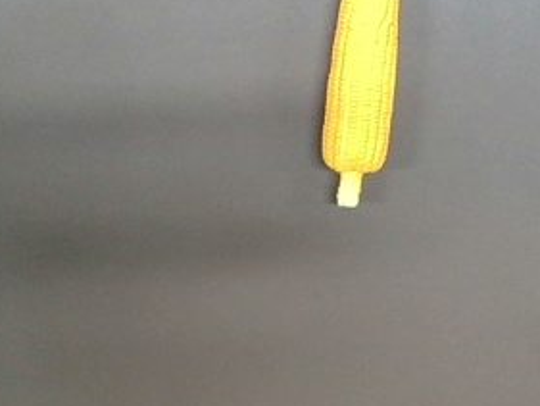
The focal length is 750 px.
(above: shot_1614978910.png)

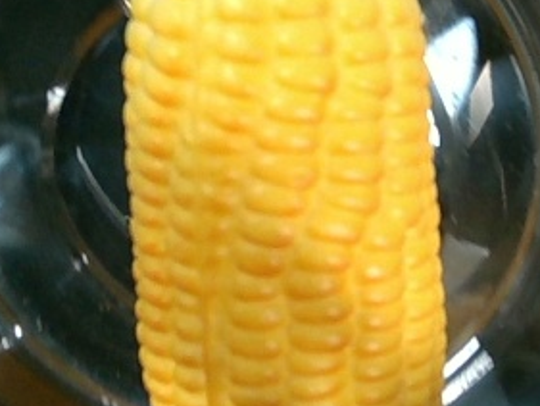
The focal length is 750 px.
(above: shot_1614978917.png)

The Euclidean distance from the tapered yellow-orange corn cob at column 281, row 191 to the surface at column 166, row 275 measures 2 centimeters.
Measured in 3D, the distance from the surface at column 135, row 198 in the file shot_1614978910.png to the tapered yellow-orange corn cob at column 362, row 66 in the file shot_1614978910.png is 22 centimeters.
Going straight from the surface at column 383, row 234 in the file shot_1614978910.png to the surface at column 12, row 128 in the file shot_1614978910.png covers 31 centimeters.
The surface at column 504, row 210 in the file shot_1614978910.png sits 59 centimeters from the camera.
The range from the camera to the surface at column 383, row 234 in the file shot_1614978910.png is 61 centimeters.
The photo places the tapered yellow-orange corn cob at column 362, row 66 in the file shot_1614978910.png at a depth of 53 centimeters.
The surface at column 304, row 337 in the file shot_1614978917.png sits 10 centimeters from the camera.
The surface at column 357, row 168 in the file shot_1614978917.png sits 10 centimeters from the camera.
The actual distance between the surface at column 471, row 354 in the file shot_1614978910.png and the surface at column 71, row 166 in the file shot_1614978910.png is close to 37 centimeters.
